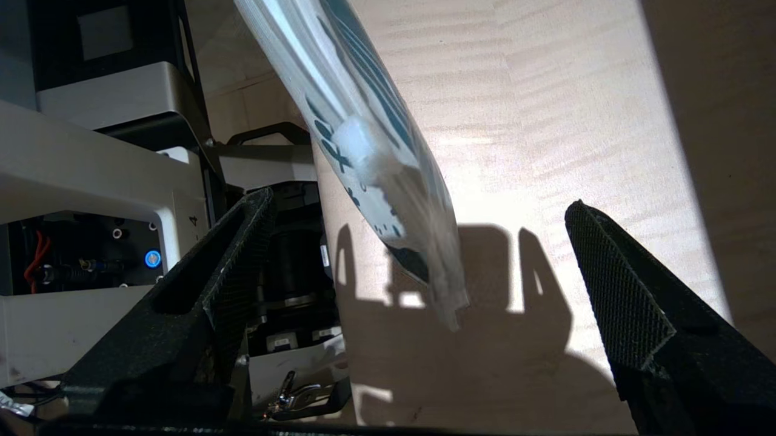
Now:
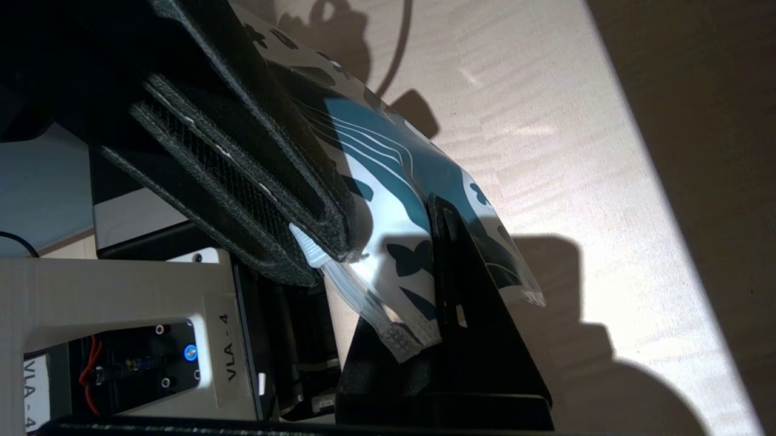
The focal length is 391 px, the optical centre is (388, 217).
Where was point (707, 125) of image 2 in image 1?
[709, 22]
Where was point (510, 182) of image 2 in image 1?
[519, 67]
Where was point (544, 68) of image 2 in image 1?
out of view
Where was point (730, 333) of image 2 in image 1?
[708, 213]
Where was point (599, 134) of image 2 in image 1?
[608, 25]
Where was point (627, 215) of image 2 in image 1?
[628, 104]
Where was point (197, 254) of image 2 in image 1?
[165, 153]
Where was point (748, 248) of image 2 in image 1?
[731, 137]
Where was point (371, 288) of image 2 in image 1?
moved
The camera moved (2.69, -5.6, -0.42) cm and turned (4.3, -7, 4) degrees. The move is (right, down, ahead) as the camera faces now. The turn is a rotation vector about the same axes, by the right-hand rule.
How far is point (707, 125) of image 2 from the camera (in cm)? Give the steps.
In image 1: (709, 22)
Lens distortion: small
Without the rotation = (709, 22) rotated by (-4.3, 7, -4) degrees = (768, 13)
Parallax in y = 13 − 125 = -112 px
Pixels from centre = 13 − 217 = -204 px
Depth = (focal length × move down − pixels from centre × move ahead) ÷ parallax = (391 × (-5.6) − (-204) × (-0.42)) ÷ (-112) = (-2189.6 − 85.68) ÷ (-112) = -2275.28 ÷ (-112) = 20.3 cm
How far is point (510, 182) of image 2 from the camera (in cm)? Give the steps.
In image 1: (519, 67)
Lens distortion: small
Without the rotation = (519, 67) rotated by (-4.3, 7, -4) degrees = (560, 83)
Parallax in y = 83 − 182 = -99 px
Pixels from centre = 83 − 217 = -134 px
Depth = (focal length × move down − pixels from centre × move ahead) ÷ parallax = (391 × (-5.6) − (-134) × (-0.42)) ÷ (-99) = (-2189.6 − 56.28) ÷ (-99) = -2245.88 ÷ (-99) = 22.7 cm
